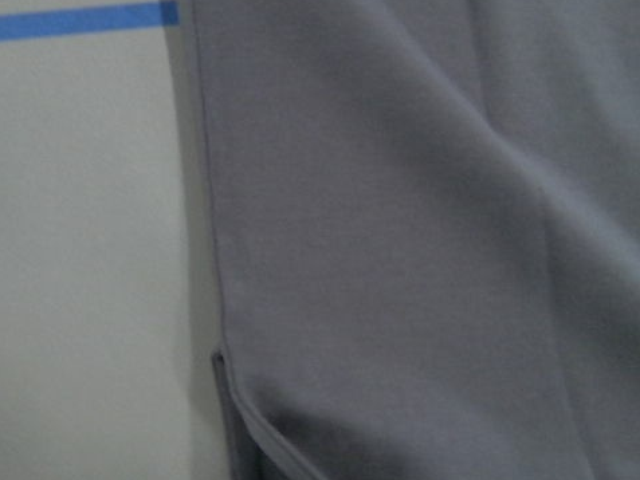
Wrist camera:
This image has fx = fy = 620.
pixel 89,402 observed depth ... 18.0 centimeters
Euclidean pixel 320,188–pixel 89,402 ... 9.8 centimeters
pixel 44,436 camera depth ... 17.6 centimeters
